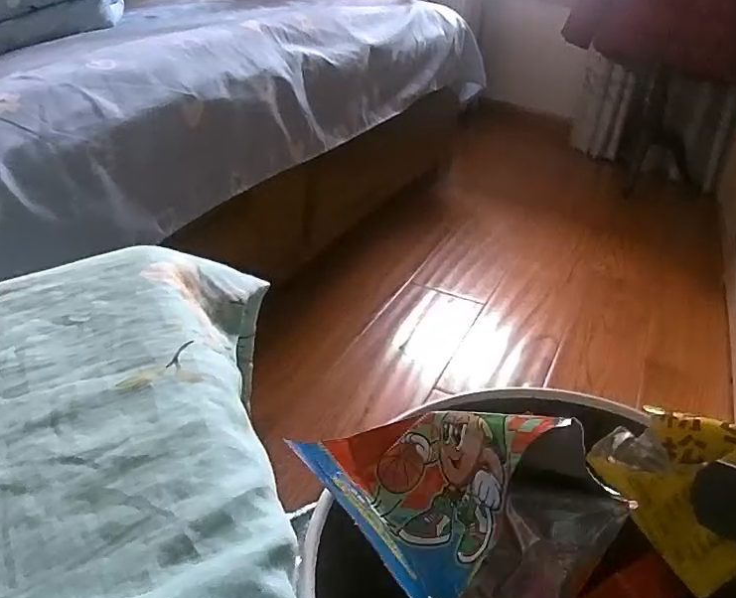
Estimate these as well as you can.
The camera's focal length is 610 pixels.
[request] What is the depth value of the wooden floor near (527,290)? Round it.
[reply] around 127 cm
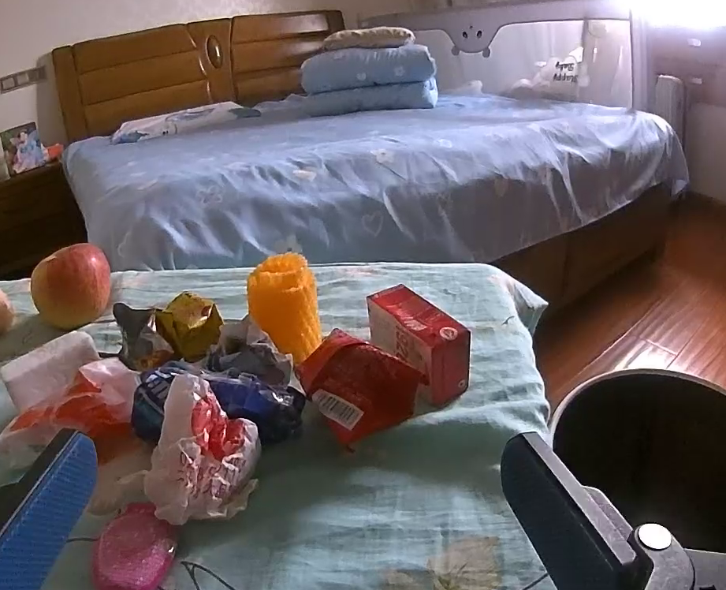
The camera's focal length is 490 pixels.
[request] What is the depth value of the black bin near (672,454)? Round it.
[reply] around 35 cm
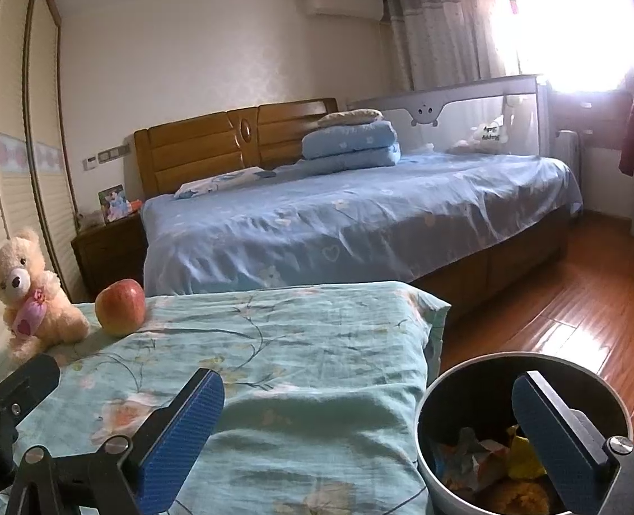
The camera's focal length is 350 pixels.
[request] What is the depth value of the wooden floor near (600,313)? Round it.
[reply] around 97 cm
